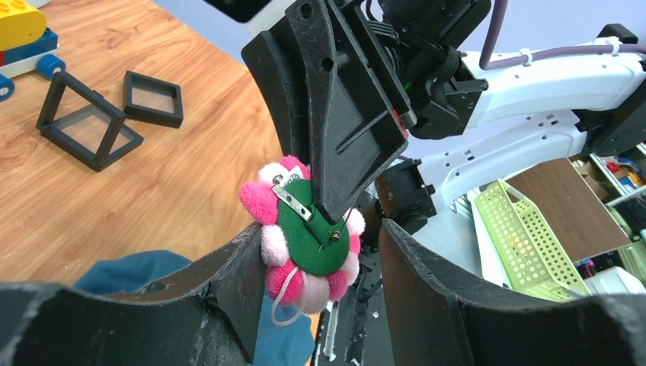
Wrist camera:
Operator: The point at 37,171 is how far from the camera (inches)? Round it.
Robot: 13 in from the camera.
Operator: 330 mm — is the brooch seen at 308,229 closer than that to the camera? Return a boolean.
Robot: true
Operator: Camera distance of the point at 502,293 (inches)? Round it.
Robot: Depth: 3 in.
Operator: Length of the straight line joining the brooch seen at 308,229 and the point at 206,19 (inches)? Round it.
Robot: Around 26 in.
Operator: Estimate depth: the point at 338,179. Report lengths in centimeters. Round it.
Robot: Approximately 16 cm.
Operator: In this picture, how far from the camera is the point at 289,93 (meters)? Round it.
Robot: It's roughly 0.19 m from the lens.
